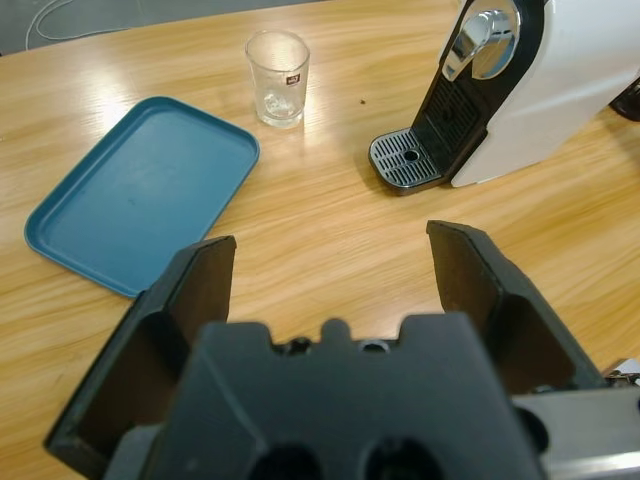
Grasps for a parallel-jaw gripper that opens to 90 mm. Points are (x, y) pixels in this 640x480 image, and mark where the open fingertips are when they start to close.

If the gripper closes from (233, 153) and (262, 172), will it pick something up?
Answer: No

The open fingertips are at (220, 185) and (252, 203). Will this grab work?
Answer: Yes

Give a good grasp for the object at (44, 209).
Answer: [[90, 136], [126, 153]]

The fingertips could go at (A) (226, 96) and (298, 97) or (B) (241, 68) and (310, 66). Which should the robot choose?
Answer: B

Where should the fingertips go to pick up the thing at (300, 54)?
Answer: [[240, 71], [314, 75]]

